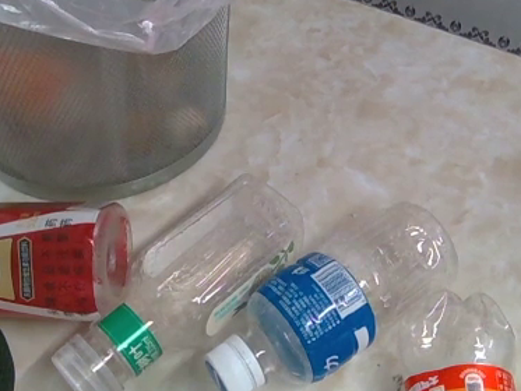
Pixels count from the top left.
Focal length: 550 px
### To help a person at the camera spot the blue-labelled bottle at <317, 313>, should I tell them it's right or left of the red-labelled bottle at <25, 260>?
right

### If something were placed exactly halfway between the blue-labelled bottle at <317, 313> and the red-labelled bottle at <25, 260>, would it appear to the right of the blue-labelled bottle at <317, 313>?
no

